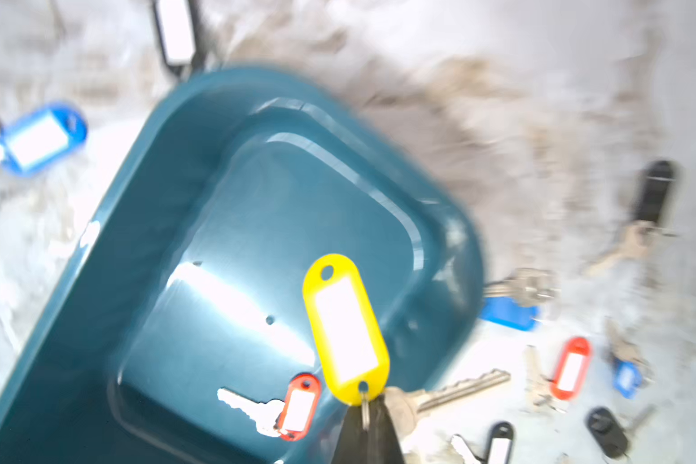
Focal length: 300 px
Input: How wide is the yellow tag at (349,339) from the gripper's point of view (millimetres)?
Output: 20 mm
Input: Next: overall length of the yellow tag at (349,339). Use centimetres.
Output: 3.9 cm
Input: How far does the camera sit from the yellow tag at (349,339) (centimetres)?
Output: 9.2 cm
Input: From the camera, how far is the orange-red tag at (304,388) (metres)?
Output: 0.212 m
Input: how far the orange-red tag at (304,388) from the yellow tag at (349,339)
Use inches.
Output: 5.6 in
